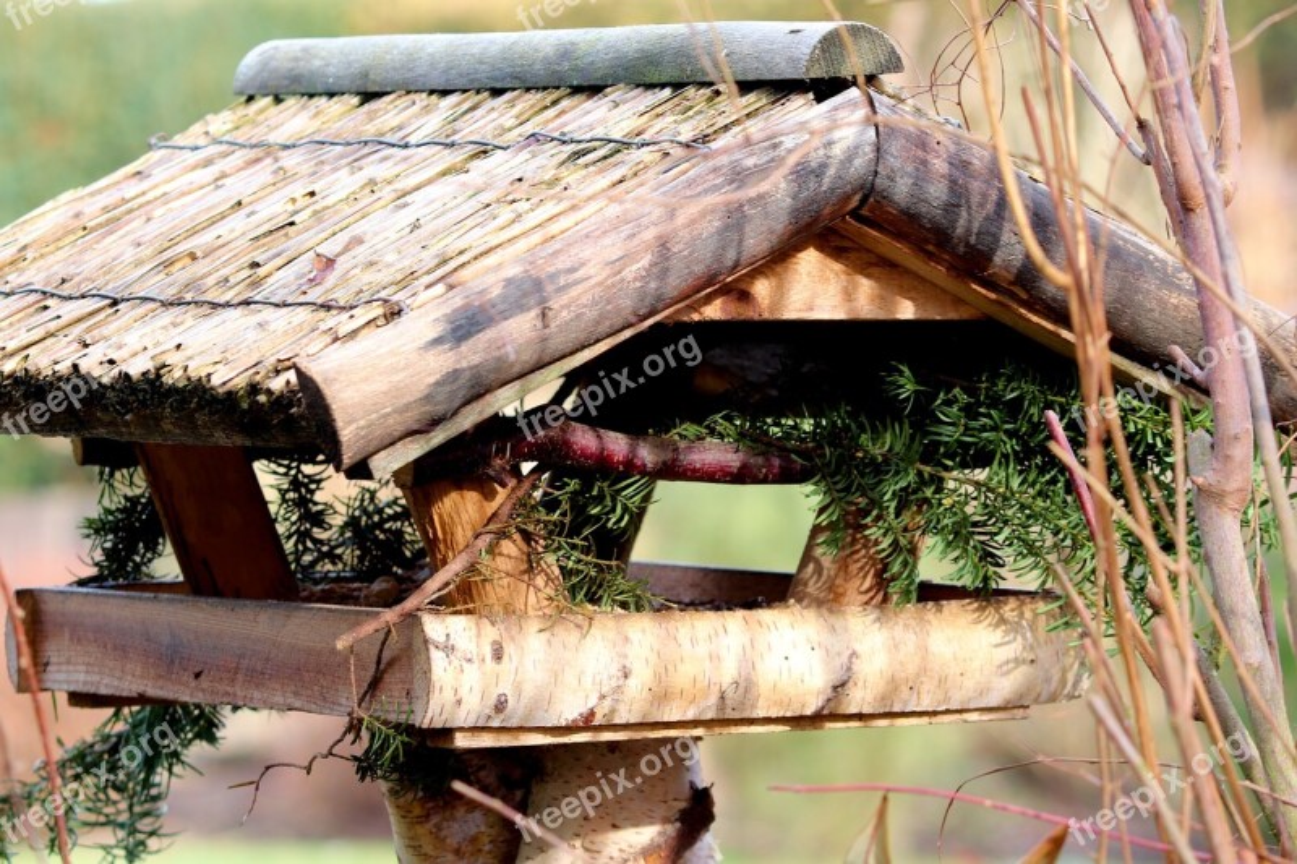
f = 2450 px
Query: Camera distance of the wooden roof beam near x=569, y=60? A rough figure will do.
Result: about 144 centimetres
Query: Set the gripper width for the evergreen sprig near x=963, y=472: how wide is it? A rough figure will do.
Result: about 11 centimetres
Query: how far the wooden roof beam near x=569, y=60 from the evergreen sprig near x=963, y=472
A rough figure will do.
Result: about 34 centimetres
